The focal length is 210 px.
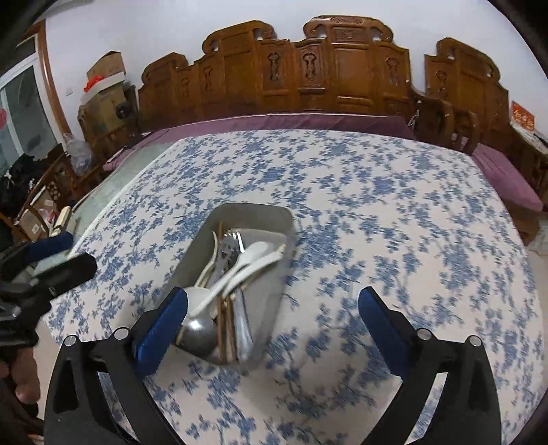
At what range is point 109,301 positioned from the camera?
0.270m

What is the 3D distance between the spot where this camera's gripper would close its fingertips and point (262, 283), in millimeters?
142

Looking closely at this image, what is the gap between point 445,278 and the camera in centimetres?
21.8

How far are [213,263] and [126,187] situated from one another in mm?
506

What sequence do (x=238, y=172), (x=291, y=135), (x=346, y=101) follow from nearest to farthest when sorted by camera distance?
(x=238, y=172)
(x=291, y=135)
(x=346, y=101)

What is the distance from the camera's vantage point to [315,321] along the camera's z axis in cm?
22.2

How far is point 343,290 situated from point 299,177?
0.831 ft

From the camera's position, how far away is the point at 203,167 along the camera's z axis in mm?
519

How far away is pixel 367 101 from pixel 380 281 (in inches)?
44.59

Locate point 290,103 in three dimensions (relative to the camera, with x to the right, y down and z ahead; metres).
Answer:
(0.106, -0.766, 1.099)

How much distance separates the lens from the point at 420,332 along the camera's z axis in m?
0.066

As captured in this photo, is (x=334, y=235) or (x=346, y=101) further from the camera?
(x=346, y=101)

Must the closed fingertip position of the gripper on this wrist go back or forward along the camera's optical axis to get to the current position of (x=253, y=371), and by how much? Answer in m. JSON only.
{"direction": "forward", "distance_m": 0.062}

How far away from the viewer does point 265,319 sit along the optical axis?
0.211 metres

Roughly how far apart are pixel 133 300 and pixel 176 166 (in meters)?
0.427

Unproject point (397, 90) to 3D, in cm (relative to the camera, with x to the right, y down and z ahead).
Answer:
(70.1, -79.0, 83.6)

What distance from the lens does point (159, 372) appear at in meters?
0.191

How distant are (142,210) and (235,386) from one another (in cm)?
42.9

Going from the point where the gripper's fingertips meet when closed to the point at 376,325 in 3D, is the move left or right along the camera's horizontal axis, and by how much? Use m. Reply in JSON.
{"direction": "right", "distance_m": 0.052}

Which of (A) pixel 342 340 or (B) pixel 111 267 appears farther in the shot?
(B) pixel 111 267

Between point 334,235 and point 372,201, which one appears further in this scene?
point 372,201

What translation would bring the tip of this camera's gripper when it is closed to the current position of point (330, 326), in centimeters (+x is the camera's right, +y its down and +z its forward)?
(6.4, 7.1, 8.6)

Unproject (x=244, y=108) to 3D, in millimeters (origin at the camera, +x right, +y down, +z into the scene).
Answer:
(-183, -797, 1201)

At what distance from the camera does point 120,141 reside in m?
1.333

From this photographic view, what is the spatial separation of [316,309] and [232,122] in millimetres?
1209

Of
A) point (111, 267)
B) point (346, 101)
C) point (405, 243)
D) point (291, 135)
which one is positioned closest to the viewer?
point (405, 243)

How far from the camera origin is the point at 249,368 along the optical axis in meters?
0.193
